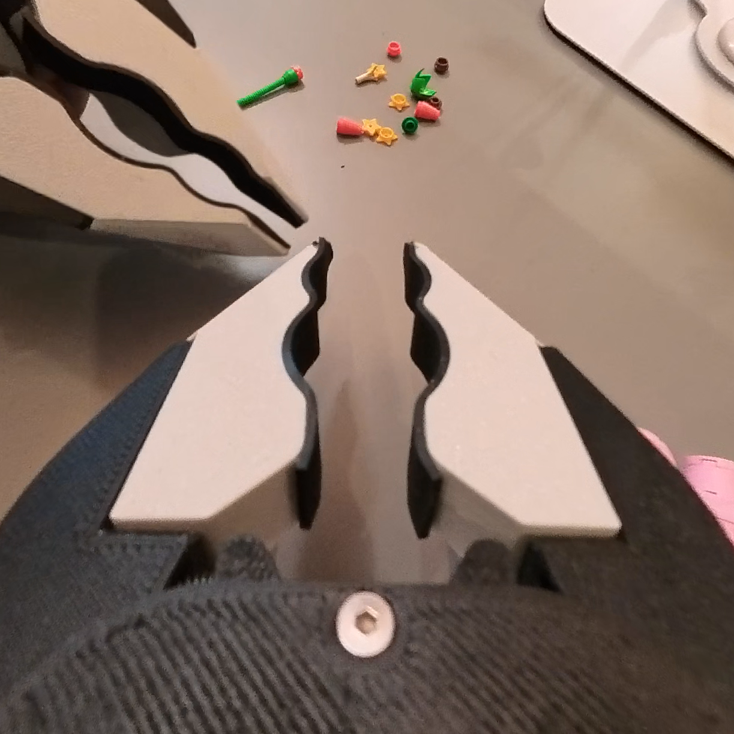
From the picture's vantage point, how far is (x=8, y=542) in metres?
0.065

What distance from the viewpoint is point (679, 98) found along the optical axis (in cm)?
23.5

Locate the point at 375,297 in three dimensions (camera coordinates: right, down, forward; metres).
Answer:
(0.003, -0.030, 0.190)

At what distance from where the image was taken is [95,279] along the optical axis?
182 mm

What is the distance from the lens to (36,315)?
0.578ft

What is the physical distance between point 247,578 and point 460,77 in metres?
0.255

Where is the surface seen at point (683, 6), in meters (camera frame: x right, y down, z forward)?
(0.193, -0.221, 0.261)

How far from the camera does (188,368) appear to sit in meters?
0.088

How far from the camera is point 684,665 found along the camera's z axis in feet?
0.184

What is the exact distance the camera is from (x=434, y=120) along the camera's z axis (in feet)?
0.722

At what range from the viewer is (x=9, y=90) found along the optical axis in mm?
111

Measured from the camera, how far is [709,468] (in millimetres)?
155

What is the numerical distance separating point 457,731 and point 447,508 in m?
0.030

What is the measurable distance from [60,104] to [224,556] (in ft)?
0.407

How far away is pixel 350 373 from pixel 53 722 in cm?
13.6

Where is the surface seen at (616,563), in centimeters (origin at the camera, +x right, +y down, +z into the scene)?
(3.0, 2.3, 6.4)
